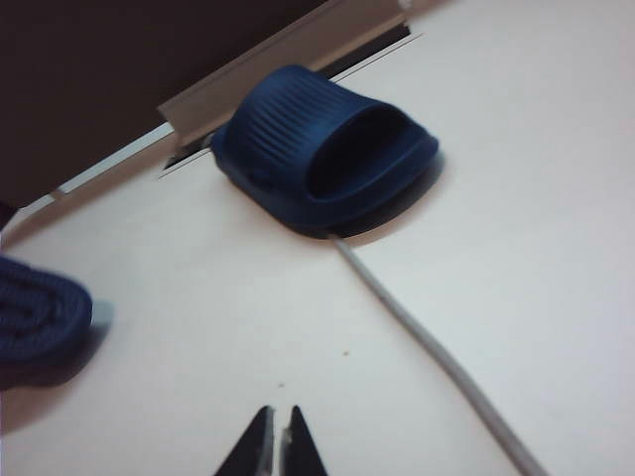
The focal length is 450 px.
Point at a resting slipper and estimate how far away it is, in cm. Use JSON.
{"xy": [45, 307], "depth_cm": 37.7}
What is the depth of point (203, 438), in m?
0.257
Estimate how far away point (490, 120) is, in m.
0.318
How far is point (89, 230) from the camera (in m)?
0.625
